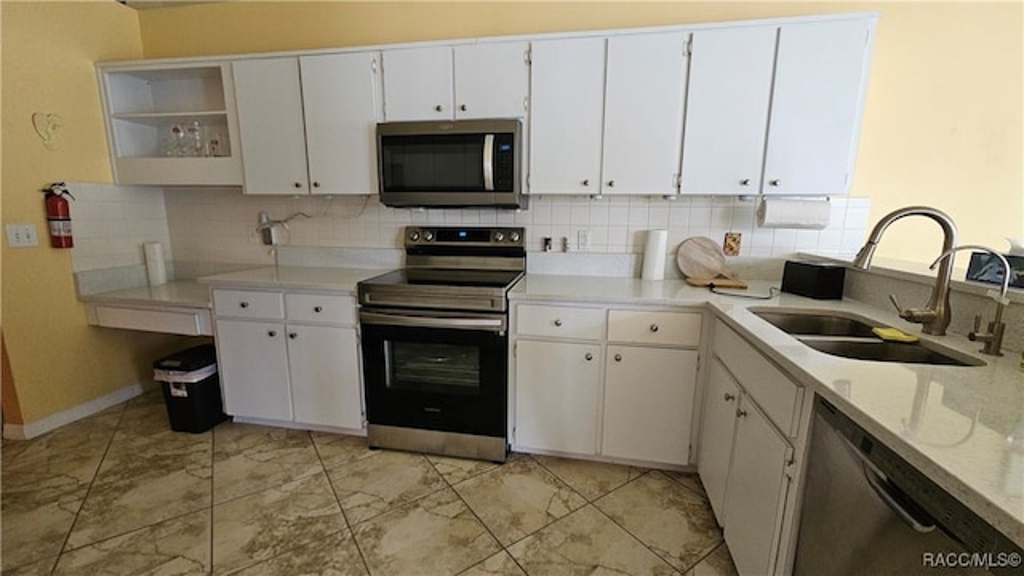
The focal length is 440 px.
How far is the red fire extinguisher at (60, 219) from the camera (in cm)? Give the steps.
Opposite edges: (56, 182), (63, 249)
Real span ≈ 37.8 cm
Span in the image = √((63 − 56)² + (249 − 182)²) = 67 px
Distance = focal length × real span / span in the image = 440 × 37.8 / 67 = 248.2 cm
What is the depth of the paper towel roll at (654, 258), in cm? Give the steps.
Opposite edges: (656, 229), (652, 280)
Real span ≈ 28.5 cm
Span in the image = √((656 − 652)² + (280 − 229)²) = 51 px
Distance = focal length × real span / span in the image = 440 × 28.5 / 51 = 245.9 cm
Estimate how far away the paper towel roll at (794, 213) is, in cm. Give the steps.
Opposite edges: (757, 211), (831, 213)
Real span ≈ 36.7 cm
Span in the image = √((831 − 757)² + (213 − 211)²) = 74 px
Distance = focal length × real span / span in the image = 440 × 36.7 / 74 = 218.2 cm
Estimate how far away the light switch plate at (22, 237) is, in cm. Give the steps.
Opposite edges: (6, 235), (38, 235)
Real span ≈ 17.2 cm
Span in the image = 38 − 6 = 32 px
Distance = focal length × real span / span in the image = 440 × 17.2 / 32 = 236.5 cm
